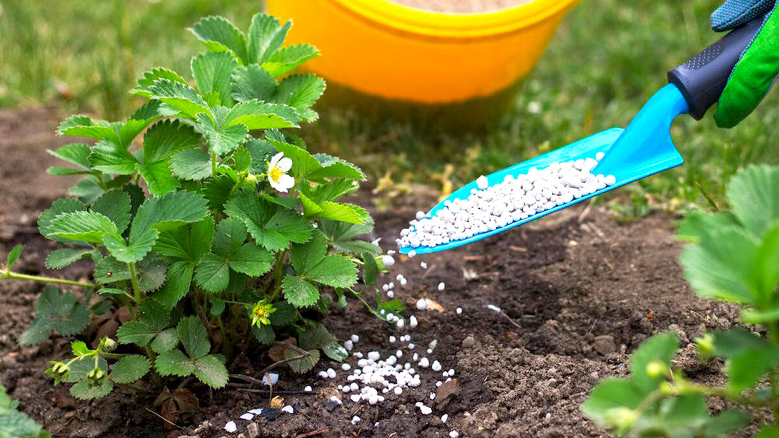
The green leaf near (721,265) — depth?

Approximately 61.1 centimetres

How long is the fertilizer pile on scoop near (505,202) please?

Approximately 14.5 centimetres

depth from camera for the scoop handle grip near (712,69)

Approximately 83.4 centimetres

